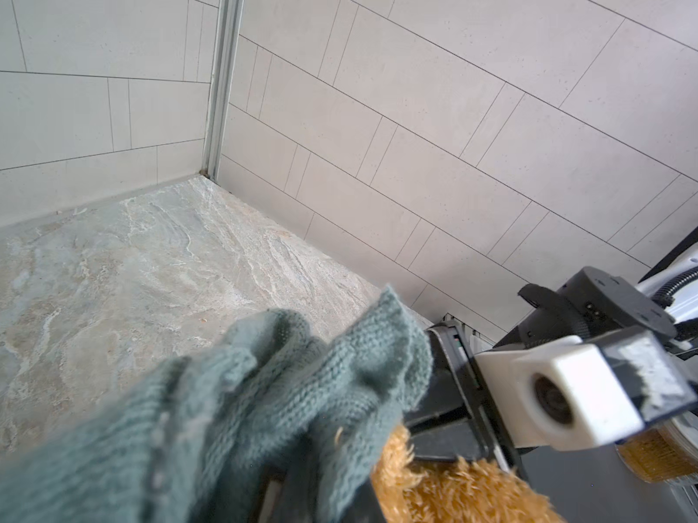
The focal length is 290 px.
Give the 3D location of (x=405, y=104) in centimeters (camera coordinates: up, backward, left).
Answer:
(29.0, -61.0, -10.9)

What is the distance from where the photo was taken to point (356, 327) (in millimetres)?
94

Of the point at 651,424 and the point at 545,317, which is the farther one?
the point at 545,317

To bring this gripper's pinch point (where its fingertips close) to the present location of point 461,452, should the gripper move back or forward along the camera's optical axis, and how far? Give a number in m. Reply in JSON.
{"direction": "forward", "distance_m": 0.061}

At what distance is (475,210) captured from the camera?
25.45 inches

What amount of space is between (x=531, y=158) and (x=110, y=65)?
2.471ft

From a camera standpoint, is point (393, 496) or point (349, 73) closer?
point (393, 496)

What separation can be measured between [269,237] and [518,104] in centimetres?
54.0

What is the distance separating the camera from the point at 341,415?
8.0cm

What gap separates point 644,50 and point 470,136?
0.240 meters

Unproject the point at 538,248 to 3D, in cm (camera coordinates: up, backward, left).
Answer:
(2.2, -63.7, -38.6)

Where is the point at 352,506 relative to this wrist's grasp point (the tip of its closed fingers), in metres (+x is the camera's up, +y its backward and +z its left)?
(0.003, 0.026, -0.009)

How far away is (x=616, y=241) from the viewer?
0.592 meters

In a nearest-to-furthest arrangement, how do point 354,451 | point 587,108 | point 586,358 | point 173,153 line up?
point 354,451
point 586,358
point 587,108
point 173,153

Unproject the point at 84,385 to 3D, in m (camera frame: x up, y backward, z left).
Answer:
(-0.136, -0.311, 0.310)

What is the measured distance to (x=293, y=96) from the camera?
0.668 metres

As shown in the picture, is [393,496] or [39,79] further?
[39,79]

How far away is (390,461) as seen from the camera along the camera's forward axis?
0.095m

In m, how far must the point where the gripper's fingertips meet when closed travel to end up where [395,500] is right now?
0.032

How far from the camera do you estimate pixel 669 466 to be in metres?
0.581

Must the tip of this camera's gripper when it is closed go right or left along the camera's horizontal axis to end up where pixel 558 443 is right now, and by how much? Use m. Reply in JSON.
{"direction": "right", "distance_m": 0.097}

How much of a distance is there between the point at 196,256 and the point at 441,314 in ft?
1.935

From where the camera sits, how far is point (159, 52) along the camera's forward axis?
54.0cm

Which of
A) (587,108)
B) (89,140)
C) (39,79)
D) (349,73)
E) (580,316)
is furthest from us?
(349,73)

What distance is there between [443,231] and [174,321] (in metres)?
0.564

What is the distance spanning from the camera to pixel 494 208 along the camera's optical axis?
63.3cm

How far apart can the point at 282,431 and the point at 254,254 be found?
56.5 cm
